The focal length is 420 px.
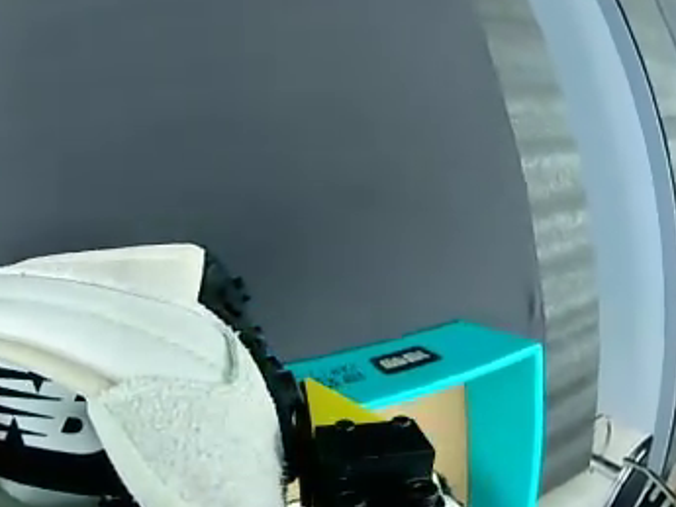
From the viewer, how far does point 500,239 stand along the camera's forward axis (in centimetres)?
47.5

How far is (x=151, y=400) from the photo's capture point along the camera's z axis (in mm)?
66

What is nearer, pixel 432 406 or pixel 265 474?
pixel 265 474

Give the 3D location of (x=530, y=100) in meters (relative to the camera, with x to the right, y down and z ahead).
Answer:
(0.267, -0.198, 0.492)

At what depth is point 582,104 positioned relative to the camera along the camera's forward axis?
783 millimetres

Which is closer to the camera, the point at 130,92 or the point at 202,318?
the point at 202,318

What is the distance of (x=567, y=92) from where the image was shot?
0.817 m

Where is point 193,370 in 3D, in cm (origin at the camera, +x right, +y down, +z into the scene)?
(-2.7, 2.3, 7.4)

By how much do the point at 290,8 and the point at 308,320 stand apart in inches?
13.75

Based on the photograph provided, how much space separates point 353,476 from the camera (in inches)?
3.12

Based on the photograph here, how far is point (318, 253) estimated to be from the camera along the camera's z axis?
1.384 ft

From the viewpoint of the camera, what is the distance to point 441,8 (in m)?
0.462

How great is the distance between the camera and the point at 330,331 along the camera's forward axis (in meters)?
0.425

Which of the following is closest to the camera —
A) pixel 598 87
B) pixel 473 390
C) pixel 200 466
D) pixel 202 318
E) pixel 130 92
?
pixel 200 466

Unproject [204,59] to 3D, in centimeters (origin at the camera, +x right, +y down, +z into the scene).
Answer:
(-13.8, -20.8, 39.2)

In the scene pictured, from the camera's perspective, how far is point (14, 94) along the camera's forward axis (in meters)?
0.337

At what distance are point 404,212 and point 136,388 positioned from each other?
399mm

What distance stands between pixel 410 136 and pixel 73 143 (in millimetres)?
369

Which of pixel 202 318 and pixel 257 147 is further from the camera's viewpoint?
pixel 257 147

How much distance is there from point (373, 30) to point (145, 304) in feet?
1.499

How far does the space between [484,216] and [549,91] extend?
0.746ft

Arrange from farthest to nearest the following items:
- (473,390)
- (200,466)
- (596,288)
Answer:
(596,288) > (473,390) > (200,466)

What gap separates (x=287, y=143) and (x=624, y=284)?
0.815 metres
